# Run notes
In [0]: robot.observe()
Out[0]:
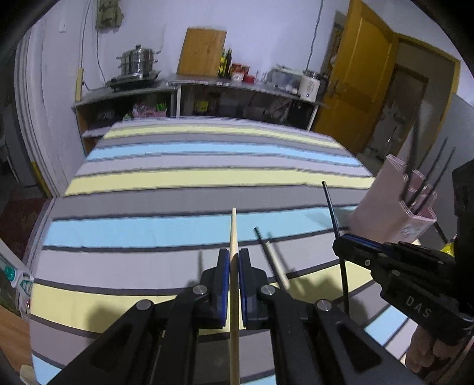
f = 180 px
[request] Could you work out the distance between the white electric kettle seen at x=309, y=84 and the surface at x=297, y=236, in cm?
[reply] approx 129.5 cm
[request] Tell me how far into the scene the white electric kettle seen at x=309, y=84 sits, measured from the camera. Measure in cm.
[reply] It's 101.7 cm away.
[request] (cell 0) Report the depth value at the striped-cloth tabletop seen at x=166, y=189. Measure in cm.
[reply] About 26.4 cm.
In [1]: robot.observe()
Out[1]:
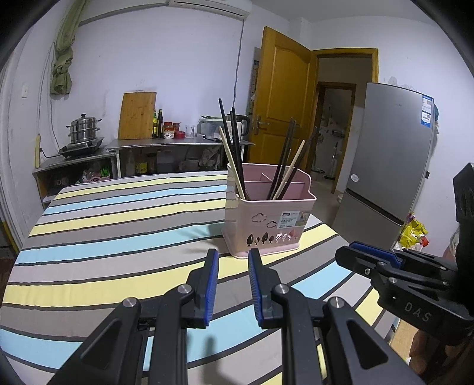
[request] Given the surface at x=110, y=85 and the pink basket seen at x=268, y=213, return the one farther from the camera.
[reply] It's the surface at x=110, y=85.
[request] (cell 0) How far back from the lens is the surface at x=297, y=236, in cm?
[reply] 24.5 cm or so.
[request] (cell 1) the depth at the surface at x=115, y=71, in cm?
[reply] About 102.4 cm.
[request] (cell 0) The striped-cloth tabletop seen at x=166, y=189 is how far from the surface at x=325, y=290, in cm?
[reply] Looks like 26.6 cm.
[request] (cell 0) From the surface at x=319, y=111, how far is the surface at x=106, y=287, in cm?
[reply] roughly 170.8 cm
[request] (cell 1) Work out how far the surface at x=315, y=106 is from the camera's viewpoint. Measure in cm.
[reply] Roughly 275.2 cm from the viewpoint.
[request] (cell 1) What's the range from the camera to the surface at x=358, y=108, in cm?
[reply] 212.4 cm.
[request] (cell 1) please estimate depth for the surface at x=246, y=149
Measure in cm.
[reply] 168.2 cm.
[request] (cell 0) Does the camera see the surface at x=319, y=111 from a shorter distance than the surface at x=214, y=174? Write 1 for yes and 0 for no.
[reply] 0
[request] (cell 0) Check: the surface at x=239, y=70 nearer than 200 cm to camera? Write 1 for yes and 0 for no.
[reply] 1
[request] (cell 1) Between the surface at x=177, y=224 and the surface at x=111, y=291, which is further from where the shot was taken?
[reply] the surface at x=177, y=224
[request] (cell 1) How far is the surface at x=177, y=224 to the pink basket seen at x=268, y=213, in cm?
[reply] About 20.2 cm.
